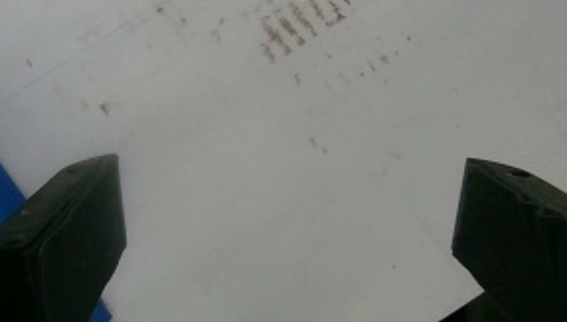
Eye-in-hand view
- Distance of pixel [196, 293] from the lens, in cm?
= 30.0
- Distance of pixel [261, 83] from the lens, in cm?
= 29.6
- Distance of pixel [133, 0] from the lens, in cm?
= 27.9
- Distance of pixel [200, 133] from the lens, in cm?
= 29.2
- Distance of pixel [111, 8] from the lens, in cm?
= 27.7
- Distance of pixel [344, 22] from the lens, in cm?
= 30.1
